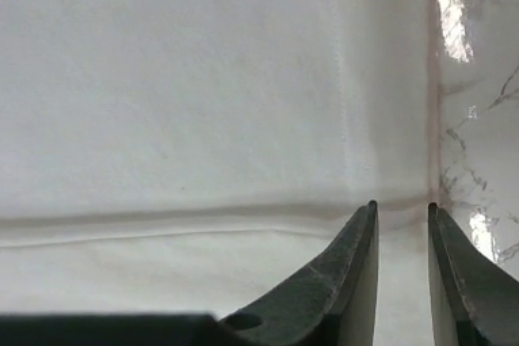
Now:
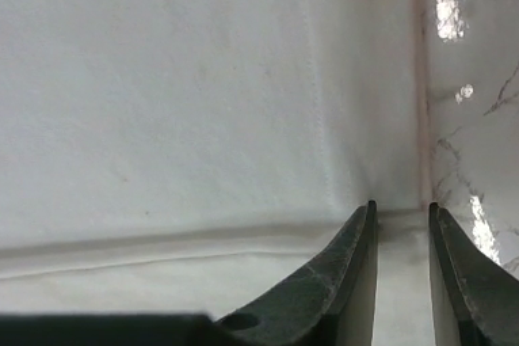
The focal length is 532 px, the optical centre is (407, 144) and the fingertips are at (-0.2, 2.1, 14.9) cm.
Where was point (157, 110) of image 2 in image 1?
[200, 94]
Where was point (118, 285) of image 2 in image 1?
[153, 255]
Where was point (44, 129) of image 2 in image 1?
[99, 107]
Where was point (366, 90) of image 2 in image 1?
[384, 82]
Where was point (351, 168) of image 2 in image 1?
[368, 154]
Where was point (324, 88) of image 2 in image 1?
[347, 80]
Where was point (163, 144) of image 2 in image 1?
[202, 125]
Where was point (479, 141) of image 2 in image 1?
[483, 133]
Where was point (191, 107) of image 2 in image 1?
[230, 93]
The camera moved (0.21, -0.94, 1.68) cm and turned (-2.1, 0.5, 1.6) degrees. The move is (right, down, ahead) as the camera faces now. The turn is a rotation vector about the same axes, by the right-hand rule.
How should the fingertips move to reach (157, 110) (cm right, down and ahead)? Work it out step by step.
In image 1: (200, 94)
Lens distortion: small
Without the rotation = (200, 94) rotated by (2.1, -0.5, -1.6) degrees = (192, 80)
Parallax in x = 192 - 157 = 35 px
Pixels from centre = 192 - 407 = -215 px
Depth = (focal length * move right - pixels from centre * move ahead) / parallax = (532 * 0.21 - (-215) * 1.68) / 35 = (111.72 - (-361.2)) / 35 = 472.92 / 35 = 13.5 cm
Right of the camera = (x - centre x) * depth / focal length = (157 - 407) * 13.5 / 532 = -6.3 cm
Down from the camera = (y - centre y) * depth / focal length = (110 - 144) * 13.5 / 532 = -0.9 cm
Offset = (right, down, depth) - fingertips = (-6.3, -0.9, 13.5) - (-0.2, 2.1, 14.9) = (-6.1, -3.0, -1.4) cm
Would the fingertips close on that exact spot? no
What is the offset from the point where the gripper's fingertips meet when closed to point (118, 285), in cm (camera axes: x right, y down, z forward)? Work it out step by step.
In image 1: (153, 255)
Lens distortion: small
Without the rotation = (153, 255) rotated by (2.1, -0.5, -1.6) degrees = (152, 242)
Parallax in y = 242 - 285 = -43 px
Pixels from centre = 242 - 144 = 98 px
Depth = (focal length * move down - pixels from centre * move ahead) / parallax = (532 * (-0.94) - 98 * 1.68) / (-43) = (-500.08 - 164.64) / (-43) = -664.72 / (-43) = 15.5 cm
Right of the camera = (x - centre x) * depth / focal length = (118 - 407) * 15.5 / 532 = -8.4 cm
Down from the camera = (y - centre y) * depth / focal length = (285 - 144) * 15.5 / 532 = 4.1 cm
Offset = (right, down, depth) - fingertips = (-8.4, 4.1, 15.5) - (-0.2, 2.1, 14.9) = (-8.2, 2.0, 0.6) cm
Would the fingertips close on that exact spot? no
